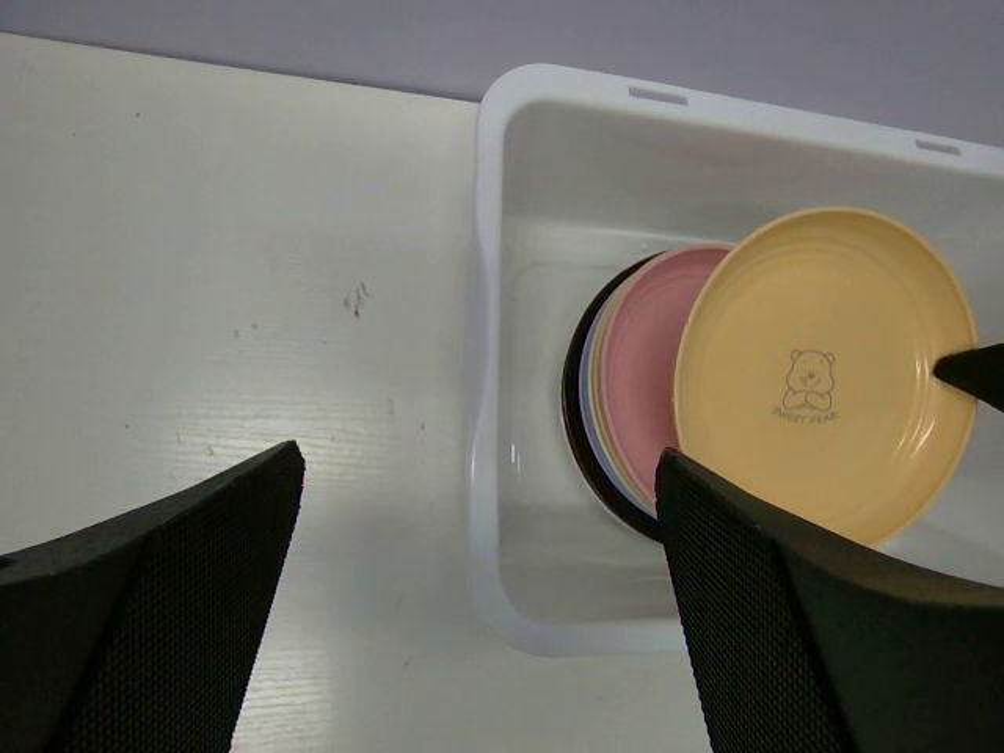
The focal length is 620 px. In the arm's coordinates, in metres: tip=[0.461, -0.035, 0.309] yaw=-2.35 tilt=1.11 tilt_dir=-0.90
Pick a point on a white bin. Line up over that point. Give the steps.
White bin: pixel (604, 171)
Where the gripper would land: (395, 491)
Gap right in the picture ≈ 0.126 m
Gap up in the picture ≈ 0.214 m
Picture right, in the arm's axes = (cos(yaw), sin(yaw)) = (cos(-2.35), sin(-2.35)) = (-0.703, -0.711)
Picture up, in the arm's axes = (-sin(yaw), cos(yaw)) = (0.711, -0.703)
Move = gap right · picture right + gap up · picture up = 0.126 · (-0.703, -0.711) + 0.214 · (0.711, -0.703) = (0.064, -0.240) m
Goal = tip + move = (0.461, -0.035) + (0.064, -0.240) = (0.525, -0.275) m
Length of the move = √(0.064² + (-0.240)²) = 0.248 m
Already lined up (within 0.02 m)? 0.248 ≥ 0.02, so no
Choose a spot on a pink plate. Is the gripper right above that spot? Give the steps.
Pink plate: pixel (639, 345)
Where the gripper would land: (395, 491)
Gap right in the picture ≈ 0.149 m
Gap up in the picture ≈ 0.094 m
Picture right, in the arm's axes = (cos(yaw), sin(yaw)) = (cos(-2.35), sin(-2.35)) = (-0.703, -0.711)
Picture up, in the arm's axes = (-sin(yaw), cos(yaw)) = (0.711, -0.703)
Move = gap right · picture right + gap up · picture up = 0.149 · (-0.703, -0.711) + 0.094 · (0.711, -0.703) = (-0.038, -0.172) m
Goal = tip + move = (0.461, -0.035) + (-0.038, -0.172) = (0.423, -0.207) m
Length of the move = √((-0.038)² + (-0.172)²) = 0.176 m
Lined up (within 0.02 m)? 0.176 ≥ 0.02, so no
